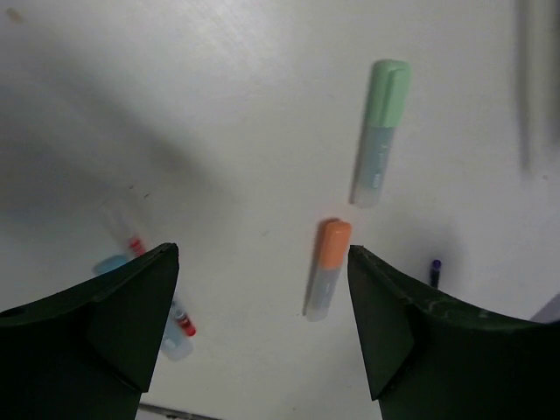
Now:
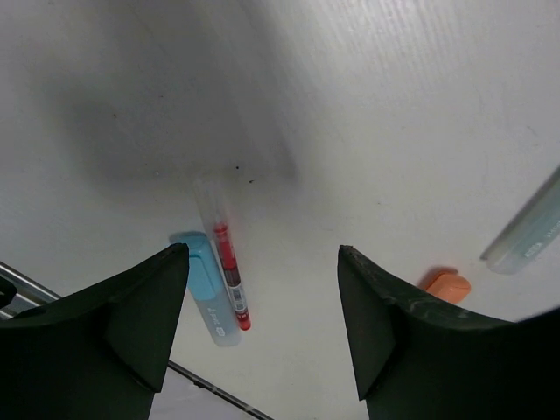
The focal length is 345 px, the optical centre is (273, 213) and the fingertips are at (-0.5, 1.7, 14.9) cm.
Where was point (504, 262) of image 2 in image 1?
[365, 198]
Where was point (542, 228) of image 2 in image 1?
[374, 162]
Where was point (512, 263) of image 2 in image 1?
[370, 197]
